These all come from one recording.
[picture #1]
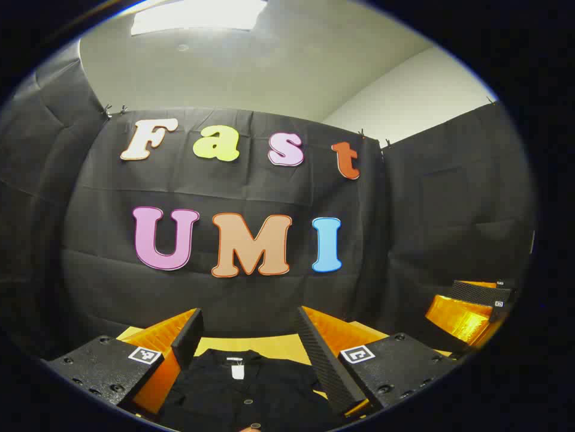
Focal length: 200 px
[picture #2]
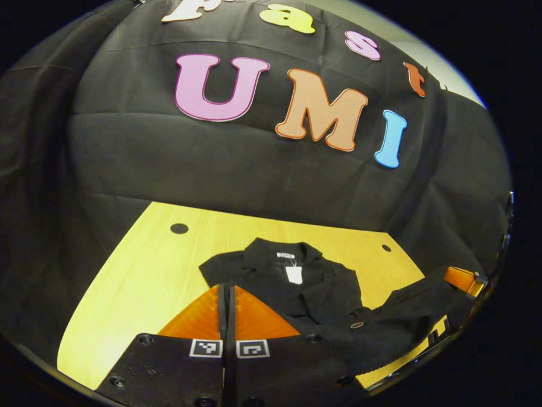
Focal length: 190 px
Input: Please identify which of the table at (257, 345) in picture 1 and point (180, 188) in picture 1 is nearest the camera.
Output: table at (257, 345) in picture 1
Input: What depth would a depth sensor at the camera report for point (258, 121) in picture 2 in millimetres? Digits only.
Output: 568
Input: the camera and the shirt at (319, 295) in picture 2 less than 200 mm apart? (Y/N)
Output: N
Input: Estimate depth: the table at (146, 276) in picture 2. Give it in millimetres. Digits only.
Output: 279
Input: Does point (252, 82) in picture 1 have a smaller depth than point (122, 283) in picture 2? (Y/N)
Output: N
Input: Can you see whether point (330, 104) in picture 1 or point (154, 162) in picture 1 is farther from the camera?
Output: point (330, 104) in picture 1
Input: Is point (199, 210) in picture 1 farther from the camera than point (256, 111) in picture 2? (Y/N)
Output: Y
